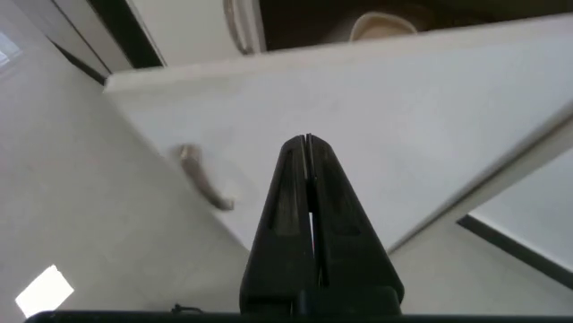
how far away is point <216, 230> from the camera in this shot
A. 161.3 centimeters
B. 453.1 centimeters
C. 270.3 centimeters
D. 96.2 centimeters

D.

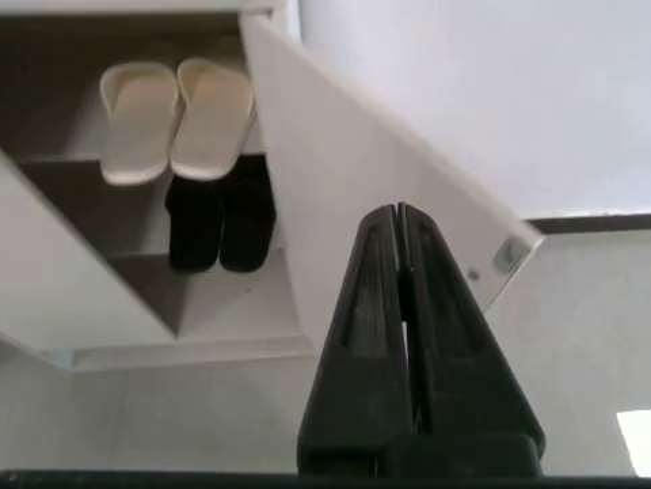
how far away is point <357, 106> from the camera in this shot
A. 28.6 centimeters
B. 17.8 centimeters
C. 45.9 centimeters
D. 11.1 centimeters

A.

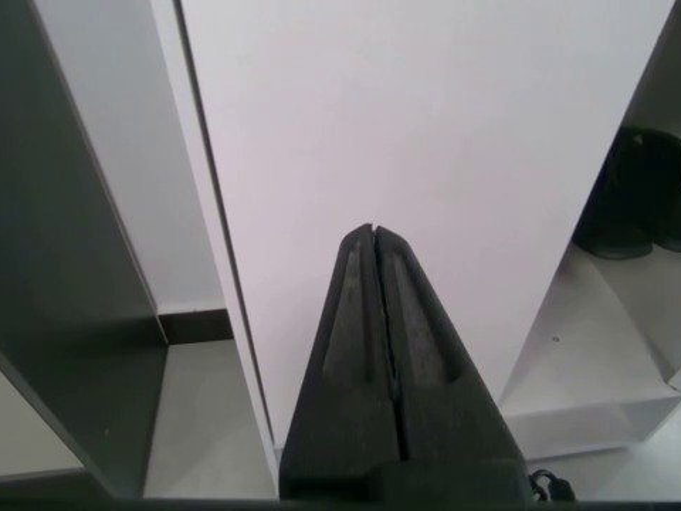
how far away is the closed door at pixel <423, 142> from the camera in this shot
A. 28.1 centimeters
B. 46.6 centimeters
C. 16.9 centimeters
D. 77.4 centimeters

A.

